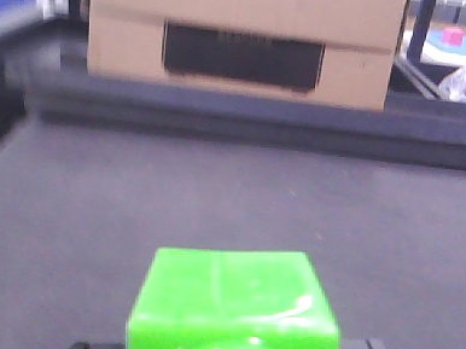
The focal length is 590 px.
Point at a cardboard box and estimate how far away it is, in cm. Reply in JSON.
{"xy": [285, 23], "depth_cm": 86.7}
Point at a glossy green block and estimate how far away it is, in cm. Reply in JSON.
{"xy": [234, 337], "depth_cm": 8.9}
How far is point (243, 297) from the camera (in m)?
0.10
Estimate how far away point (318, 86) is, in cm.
90.5
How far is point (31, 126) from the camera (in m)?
0.89
